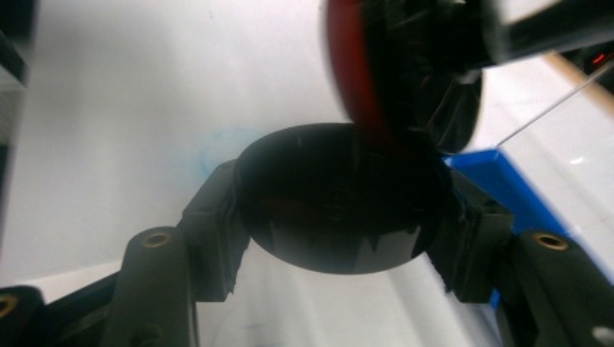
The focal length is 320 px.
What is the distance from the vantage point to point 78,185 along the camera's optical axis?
14.0 centimetres

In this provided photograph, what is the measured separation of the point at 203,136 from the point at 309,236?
4.88 inches

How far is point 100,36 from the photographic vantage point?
0.640 feet

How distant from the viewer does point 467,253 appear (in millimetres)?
75

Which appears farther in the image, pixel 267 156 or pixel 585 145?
pixel 585 145

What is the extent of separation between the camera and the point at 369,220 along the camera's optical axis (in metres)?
0.097

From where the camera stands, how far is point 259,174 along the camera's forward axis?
10.6 centimetres

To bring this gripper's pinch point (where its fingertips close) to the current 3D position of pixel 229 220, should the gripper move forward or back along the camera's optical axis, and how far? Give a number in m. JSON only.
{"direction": "back", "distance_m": 0.034}

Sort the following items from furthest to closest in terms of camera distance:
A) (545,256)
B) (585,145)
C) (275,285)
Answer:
1. (585,145)
2. (275,285)
3. (545,256)

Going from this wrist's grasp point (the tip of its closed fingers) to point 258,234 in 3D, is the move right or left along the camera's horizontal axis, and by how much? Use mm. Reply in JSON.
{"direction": "left", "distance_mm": 21}

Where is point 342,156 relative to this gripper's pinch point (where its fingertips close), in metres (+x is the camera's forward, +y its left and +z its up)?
(0.008, -0.005, 0.013)

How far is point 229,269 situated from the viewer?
77mm

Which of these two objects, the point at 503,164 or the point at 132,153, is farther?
the point at 503,164

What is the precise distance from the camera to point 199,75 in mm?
199

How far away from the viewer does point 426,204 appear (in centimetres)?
9.4

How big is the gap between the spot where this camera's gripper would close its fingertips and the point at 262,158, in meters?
0.027

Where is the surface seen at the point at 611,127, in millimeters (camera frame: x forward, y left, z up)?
(319, -311, 46)

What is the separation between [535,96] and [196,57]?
319mm

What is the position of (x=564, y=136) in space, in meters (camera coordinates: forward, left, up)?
(0.282, -0.233, 0.033)

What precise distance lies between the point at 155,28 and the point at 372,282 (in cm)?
21.3

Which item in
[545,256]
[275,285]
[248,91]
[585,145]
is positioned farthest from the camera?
[585,145]

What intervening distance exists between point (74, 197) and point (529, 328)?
16.4cm

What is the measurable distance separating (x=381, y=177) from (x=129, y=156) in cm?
12.2

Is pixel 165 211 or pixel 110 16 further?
pixel 110 16

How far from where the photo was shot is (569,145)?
27.7cm

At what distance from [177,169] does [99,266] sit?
0.054 metres

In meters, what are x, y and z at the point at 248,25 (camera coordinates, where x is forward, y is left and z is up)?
(0.245, 0.045, 0.116)
